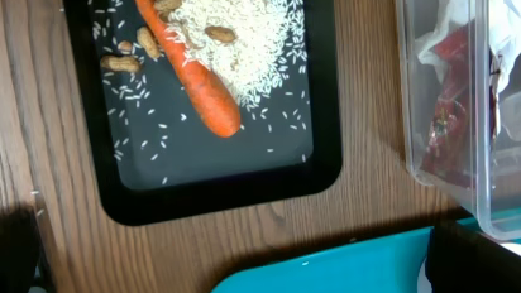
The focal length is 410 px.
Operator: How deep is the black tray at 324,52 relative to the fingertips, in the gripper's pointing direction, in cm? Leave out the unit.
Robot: 24.9
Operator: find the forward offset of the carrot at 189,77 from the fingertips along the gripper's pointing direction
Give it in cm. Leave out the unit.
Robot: 20.7
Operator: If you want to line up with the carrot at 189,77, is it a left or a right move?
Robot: left
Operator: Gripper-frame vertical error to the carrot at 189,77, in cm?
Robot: down 5.3
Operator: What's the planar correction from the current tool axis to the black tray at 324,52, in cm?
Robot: right 7.4 and down 4.9
